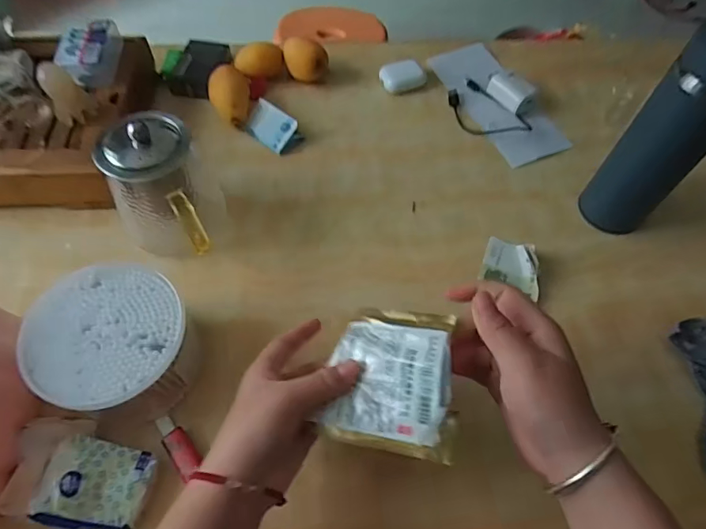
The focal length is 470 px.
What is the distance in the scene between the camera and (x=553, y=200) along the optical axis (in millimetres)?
527

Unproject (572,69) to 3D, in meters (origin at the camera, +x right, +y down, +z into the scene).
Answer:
(0.309, -0.274, 0.658)

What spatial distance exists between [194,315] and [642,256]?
45.9cm

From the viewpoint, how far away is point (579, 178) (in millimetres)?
542

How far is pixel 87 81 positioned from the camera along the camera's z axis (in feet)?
1.76

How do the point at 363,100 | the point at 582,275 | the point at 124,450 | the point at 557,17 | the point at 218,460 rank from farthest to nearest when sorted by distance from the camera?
the point at 557,17, the point at 363,100, the point at 582,275, the point at 124,450, the point at 218,460

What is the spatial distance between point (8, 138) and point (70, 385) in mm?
302

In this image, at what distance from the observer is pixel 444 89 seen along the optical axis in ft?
2.04

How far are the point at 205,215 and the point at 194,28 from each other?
146.9cm

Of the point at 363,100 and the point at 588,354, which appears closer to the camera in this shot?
the point at 588,354

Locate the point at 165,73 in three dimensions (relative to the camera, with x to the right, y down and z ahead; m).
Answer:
(-0.243, -0.248, 0.608)

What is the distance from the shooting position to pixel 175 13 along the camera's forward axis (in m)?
1.62

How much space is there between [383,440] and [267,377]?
0.09 meters

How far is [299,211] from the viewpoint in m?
0.52

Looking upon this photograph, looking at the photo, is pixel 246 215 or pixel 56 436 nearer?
pixel 56 436

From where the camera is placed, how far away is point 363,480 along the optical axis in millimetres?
386

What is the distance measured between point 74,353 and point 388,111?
0.44 metres

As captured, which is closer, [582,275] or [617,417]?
[617,417]

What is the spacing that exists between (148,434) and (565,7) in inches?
72.24

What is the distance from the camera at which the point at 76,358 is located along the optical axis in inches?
13.93

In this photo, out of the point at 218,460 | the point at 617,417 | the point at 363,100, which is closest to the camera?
the point at 218,460

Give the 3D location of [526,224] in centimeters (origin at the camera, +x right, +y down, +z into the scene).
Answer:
(19.1, -4.4, 51.5)

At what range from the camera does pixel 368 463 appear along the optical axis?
389 millimetres
